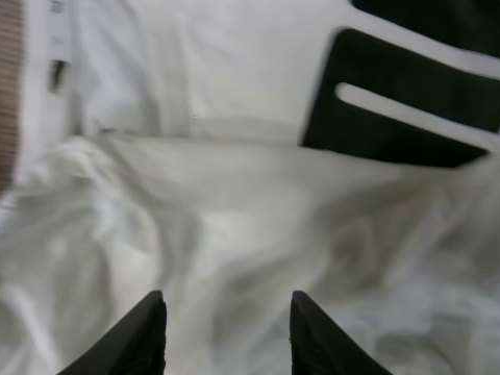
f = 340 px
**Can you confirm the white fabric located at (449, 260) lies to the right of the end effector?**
yep

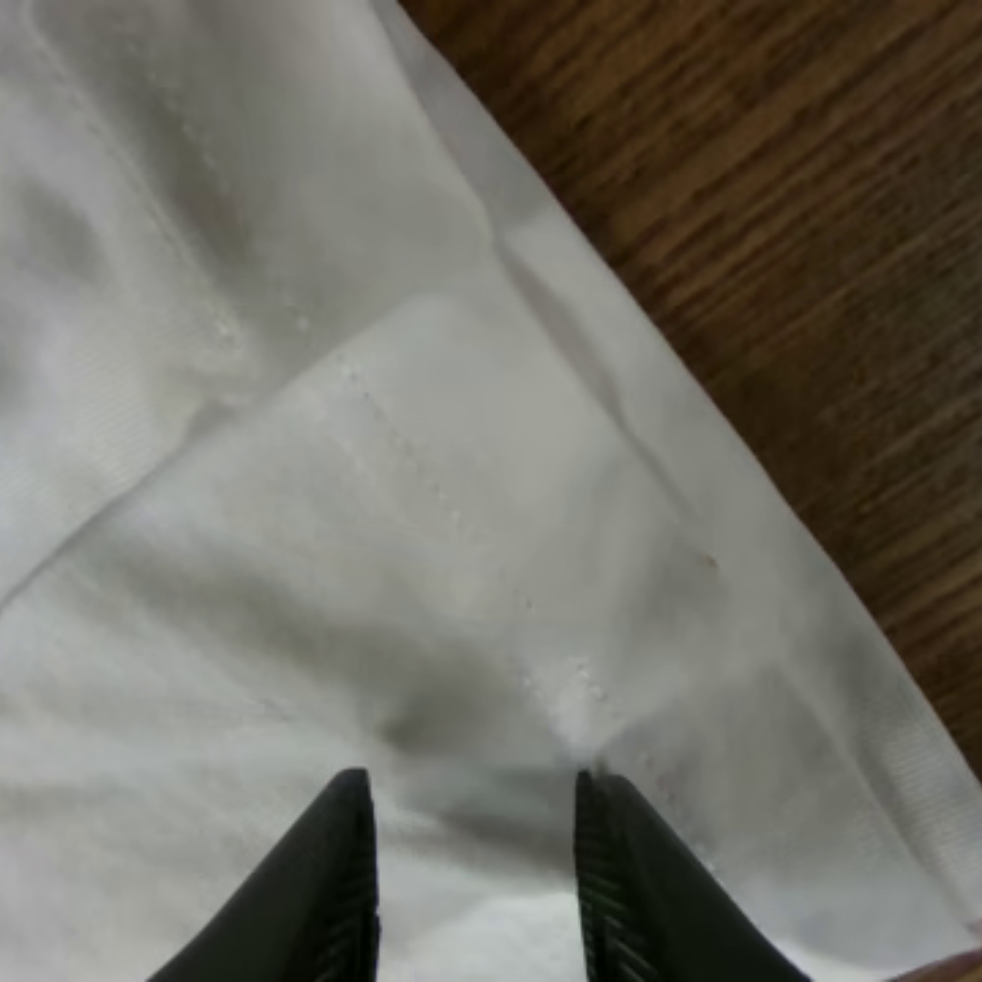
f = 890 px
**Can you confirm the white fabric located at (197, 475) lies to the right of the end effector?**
nope

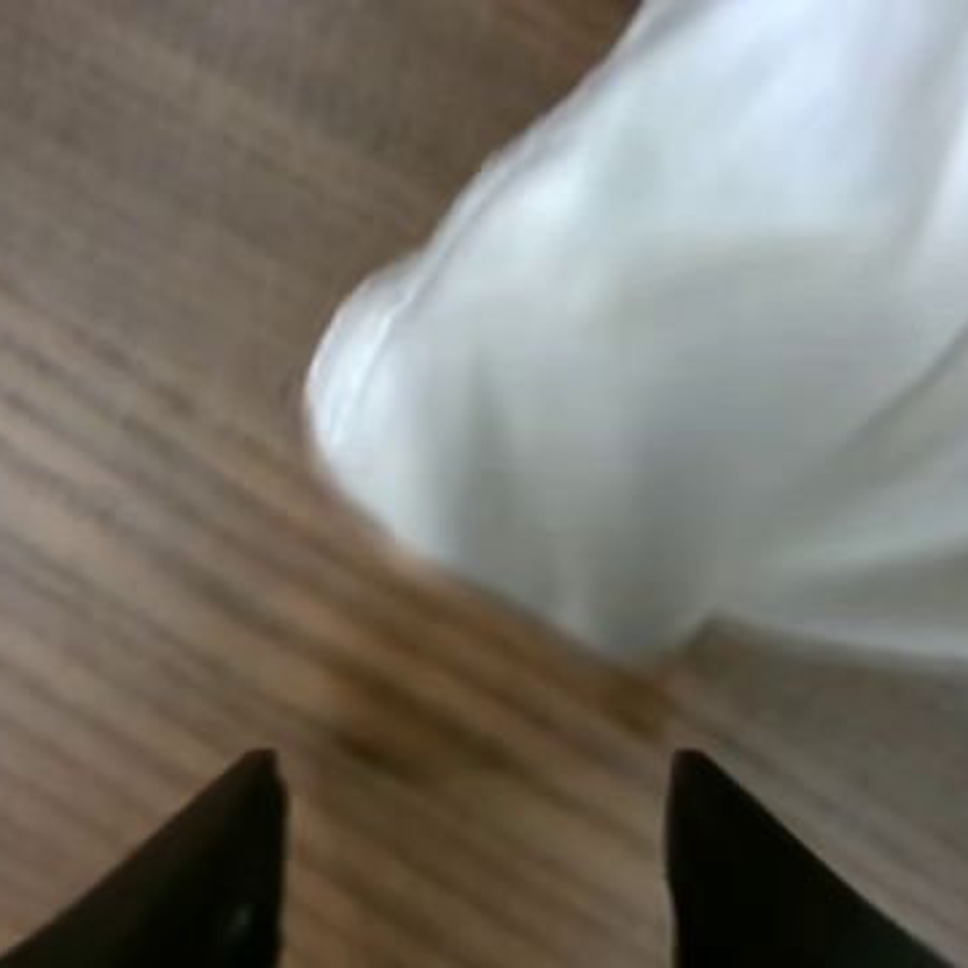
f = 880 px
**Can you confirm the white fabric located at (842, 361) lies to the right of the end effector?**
yep

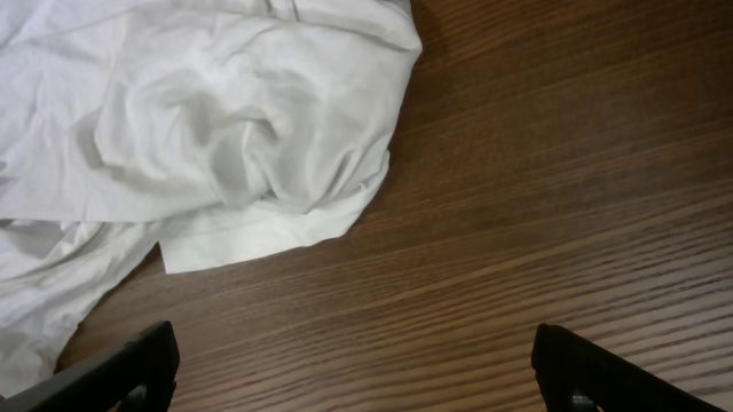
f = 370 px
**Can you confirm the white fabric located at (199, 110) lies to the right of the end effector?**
nope

